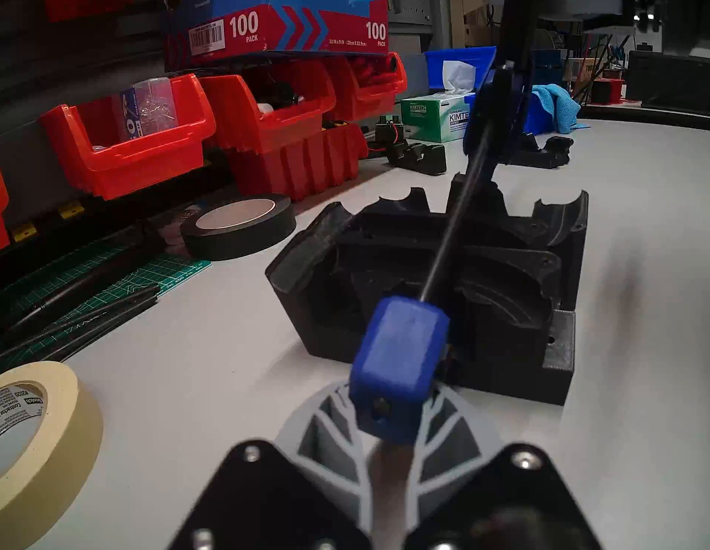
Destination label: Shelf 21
Please identify which of the point at 694,468 and the point at 336,129 is nearest the camera.
Answer: The point at 694,468
From where this photo was taken, how far away is the point at 132,16, in millimetres?
Answer: 358 mm
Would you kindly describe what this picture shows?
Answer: A gripper with grey, ribbed fingers holds a blue block-shaped part attached to a dark rod, in front of a black moulded holder on a pale work surface with rolls of tape, a green cutting mat and red bins around it.
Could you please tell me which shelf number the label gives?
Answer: Shelf 21
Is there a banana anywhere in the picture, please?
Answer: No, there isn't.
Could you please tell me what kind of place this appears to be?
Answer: A workshop or lab workbench
Along the viewing direction, how far away is the grey table @ 688,326, in millimetres?
Answer: 161 mm
